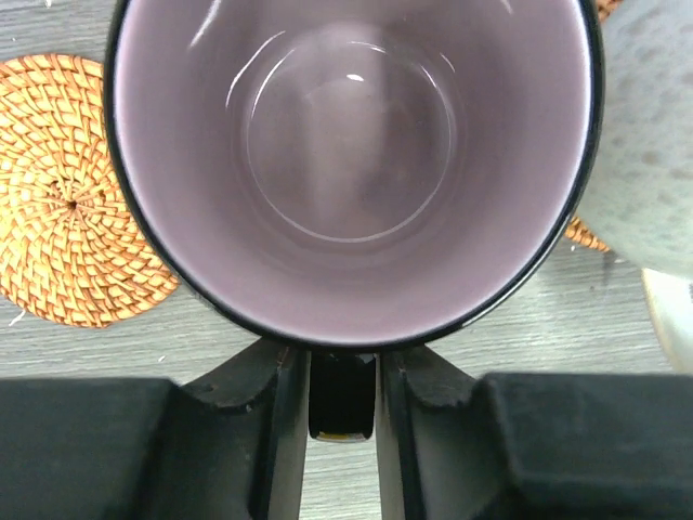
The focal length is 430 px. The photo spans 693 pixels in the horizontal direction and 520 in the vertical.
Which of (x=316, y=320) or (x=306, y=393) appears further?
(x=306, y=393)

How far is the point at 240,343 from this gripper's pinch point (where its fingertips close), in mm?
62

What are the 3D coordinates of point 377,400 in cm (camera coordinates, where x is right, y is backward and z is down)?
(0.8, -11.2, 3.7)

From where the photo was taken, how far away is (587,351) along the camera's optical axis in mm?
189

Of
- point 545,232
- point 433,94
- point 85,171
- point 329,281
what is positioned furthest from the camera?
point 85,171

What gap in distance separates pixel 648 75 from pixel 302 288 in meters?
0.09

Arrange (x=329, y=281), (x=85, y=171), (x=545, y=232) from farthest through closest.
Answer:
(x=85, y=171)
(x=329, y=281)
(x=545, y=232)

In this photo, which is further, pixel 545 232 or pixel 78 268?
pixel 78 268

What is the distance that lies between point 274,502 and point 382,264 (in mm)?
59

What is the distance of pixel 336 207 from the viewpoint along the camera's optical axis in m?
0.15

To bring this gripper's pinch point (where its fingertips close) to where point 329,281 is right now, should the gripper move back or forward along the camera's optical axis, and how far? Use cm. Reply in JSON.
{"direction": "back", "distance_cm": 5.0}

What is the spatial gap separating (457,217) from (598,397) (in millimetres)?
80

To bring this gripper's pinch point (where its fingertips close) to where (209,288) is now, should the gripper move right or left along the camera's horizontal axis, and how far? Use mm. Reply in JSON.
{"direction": "left", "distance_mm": 24}

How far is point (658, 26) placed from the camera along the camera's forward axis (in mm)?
97

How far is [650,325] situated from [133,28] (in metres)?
0.22

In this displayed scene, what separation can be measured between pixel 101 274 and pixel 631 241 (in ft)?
0.63

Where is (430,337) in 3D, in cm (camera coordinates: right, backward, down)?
(1.6, -8.3, 1.5)

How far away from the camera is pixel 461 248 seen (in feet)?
0.31

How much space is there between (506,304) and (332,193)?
0.301ft

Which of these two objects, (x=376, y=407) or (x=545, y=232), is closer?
(x=545, y=232)

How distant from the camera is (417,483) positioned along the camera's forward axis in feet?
0.22

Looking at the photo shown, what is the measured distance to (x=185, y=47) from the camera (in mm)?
85

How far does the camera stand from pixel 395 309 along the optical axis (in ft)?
0.29

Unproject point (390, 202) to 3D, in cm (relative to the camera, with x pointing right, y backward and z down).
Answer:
(1.5, -15.0, -2.1)

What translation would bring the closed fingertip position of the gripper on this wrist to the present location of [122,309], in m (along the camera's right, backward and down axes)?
(-0.092, -0.028, 0.003)

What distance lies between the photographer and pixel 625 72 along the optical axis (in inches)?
4.07

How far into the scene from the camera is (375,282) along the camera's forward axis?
0.10 metres
